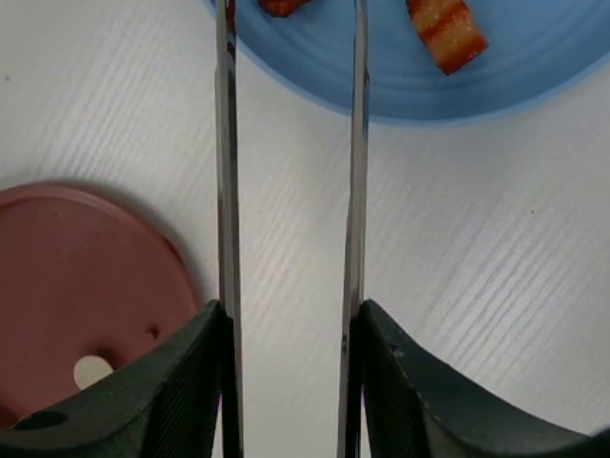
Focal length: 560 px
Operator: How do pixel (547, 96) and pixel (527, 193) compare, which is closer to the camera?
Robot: Pixel (547, 96).
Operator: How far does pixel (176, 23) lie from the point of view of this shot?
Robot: Around 24.2 cm.
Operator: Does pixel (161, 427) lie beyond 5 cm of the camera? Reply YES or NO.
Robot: YES.
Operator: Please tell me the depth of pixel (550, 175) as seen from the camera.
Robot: Around 24.0 cm.
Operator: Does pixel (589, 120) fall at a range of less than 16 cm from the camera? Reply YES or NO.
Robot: NO.
